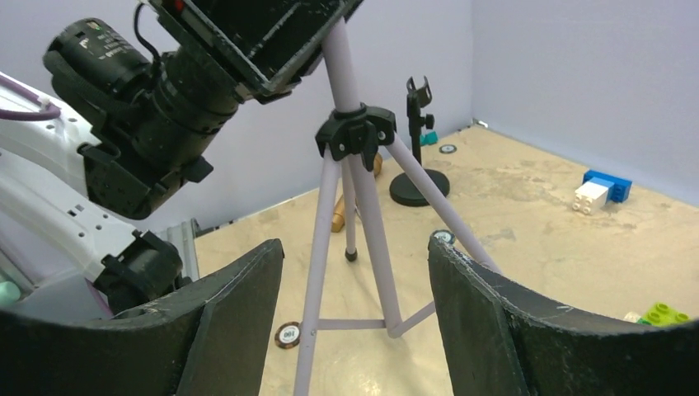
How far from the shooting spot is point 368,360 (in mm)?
415

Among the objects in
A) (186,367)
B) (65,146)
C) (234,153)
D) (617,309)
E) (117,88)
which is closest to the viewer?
(186,367)

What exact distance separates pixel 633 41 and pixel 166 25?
0.654m

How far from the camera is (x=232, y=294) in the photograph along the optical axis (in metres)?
0.091

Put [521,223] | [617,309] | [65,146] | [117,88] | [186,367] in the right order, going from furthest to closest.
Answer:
[521,223], [617,309], [65,146], [117,88], [186,367]

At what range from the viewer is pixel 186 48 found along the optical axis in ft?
0.751

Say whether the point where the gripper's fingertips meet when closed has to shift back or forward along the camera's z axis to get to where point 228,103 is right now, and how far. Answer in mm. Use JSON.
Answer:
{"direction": "forward", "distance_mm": 118}

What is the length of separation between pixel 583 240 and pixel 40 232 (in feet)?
2.251

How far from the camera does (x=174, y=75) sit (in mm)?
255

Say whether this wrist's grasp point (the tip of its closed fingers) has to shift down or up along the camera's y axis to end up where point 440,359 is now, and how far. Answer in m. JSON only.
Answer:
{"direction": "down", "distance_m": 0.150}

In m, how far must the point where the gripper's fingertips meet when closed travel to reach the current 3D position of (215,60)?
0.167

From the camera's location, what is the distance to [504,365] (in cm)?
7.4

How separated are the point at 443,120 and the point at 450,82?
0.315 feet

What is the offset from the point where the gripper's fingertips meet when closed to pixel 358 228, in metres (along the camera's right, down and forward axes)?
(0.005, 0.019, 0.479)

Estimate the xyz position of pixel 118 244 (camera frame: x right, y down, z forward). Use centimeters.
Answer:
(-27.6, 4.8, 41.2)

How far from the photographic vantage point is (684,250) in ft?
1.515

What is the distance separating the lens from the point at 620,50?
569 mm

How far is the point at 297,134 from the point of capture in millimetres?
769

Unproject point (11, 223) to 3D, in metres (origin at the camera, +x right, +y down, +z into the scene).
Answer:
(-0.591, 0.036, 0.607)

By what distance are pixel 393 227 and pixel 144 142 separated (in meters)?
0.417

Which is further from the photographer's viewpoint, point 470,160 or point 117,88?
point 470,160

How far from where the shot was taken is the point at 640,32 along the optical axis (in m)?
0.536

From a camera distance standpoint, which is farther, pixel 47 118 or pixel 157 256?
pixel 157 256

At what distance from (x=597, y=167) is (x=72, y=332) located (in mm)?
800

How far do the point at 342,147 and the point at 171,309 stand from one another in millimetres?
222

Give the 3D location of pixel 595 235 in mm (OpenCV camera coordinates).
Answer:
(346, 47, 513)

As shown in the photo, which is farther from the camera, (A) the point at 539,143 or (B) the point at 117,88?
(A) the point at 539,143
